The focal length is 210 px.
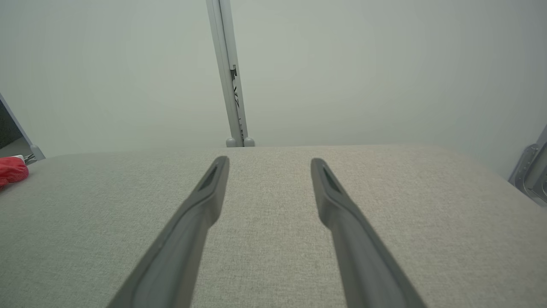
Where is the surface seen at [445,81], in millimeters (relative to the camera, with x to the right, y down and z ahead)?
(518, -205, 596)

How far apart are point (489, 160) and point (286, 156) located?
31.60 inches

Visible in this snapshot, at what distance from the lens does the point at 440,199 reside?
0.912ft

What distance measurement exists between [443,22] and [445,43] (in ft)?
0.188

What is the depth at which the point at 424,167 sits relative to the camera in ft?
1.150

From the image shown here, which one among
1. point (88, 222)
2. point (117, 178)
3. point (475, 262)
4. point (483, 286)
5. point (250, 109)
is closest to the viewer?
point (483, 286)

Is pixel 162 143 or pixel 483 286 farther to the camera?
pixel 162 143

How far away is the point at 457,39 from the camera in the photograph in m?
0.539

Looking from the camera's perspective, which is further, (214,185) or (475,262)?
(475,262)

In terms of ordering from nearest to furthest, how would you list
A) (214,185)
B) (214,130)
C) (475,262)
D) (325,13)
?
(214,185), (475,262), (325,13), (214,130)

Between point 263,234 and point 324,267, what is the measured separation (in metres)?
0.077

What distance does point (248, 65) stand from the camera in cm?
64.2

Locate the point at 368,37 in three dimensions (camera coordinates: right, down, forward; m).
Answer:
(0.270, -0.314, 0.567)

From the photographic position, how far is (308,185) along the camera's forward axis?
319 millimetres

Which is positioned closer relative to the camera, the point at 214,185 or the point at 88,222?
the point at 214,185

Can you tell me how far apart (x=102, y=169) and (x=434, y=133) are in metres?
0.941

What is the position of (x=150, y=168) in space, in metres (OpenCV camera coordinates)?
(-0.238, 0.034, 0.408)

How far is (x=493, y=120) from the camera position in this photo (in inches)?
24.87

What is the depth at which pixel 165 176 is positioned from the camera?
374mm

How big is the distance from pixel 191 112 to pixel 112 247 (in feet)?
1.864

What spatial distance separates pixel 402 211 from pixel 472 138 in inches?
26.18

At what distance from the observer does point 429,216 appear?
254mm

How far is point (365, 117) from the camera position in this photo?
0.681 m
